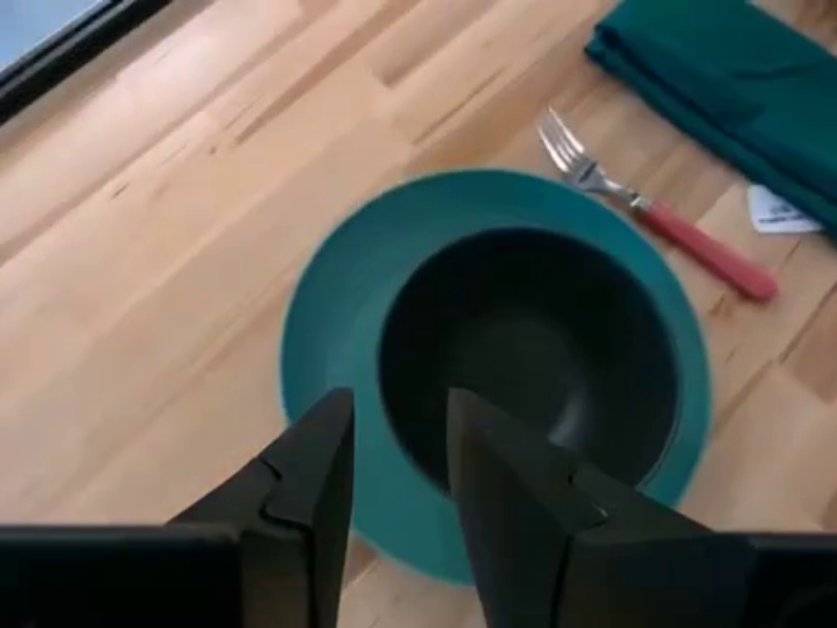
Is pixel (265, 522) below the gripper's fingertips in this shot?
yes
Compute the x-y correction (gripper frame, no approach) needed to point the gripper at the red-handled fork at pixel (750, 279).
24.8 cm to the right, 4.6 cm down
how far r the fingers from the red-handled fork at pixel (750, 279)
approx. 36.4 cm
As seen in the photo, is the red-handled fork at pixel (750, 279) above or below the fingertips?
above
